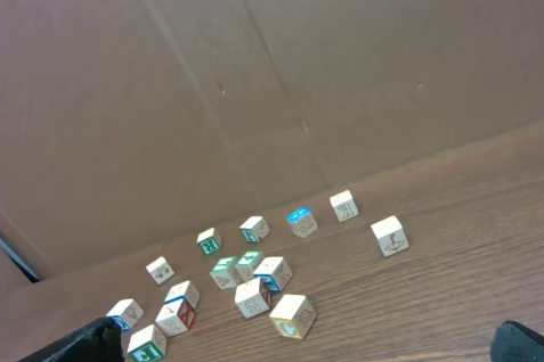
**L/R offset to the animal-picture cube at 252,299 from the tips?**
left by 7.3 cm

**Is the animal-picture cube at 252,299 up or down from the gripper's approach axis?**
down

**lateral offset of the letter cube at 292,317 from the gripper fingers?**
left by 2.4 cm

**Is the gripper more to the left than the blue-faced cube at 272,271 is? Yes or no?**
no

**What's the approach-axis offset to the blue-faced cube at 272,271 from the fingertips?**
29.3 cm

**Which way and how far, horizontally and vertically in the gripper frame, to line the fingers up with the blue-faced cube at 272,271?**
left by 5.4 cm / down by 18.4 cm

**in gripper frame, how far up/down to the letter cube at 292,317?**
down by 17.4 cm

